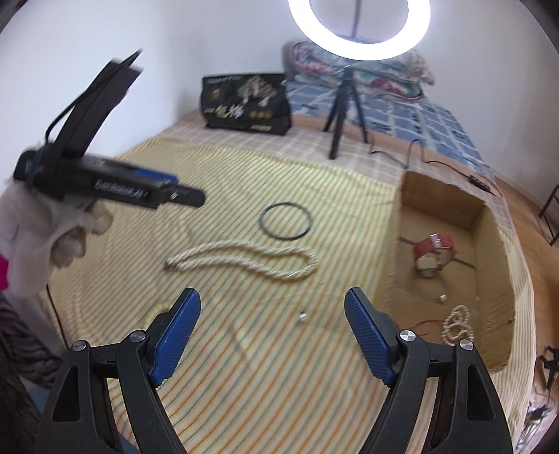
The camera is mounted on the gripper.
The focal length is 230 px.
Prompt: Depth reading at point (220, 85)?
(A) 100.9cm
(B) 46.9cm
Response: B

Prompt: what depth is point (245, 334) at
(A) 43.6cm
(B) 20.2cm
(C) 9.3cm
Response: B

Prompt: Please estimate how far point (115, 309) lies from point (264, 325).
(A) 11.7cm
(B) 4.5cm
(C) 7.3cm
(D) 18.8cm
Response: D

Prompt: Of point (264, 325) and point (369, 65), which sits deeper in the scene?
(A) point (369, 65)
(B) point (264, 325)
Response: A

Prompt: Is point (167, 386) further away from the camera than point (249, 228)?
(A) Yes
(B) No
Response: B

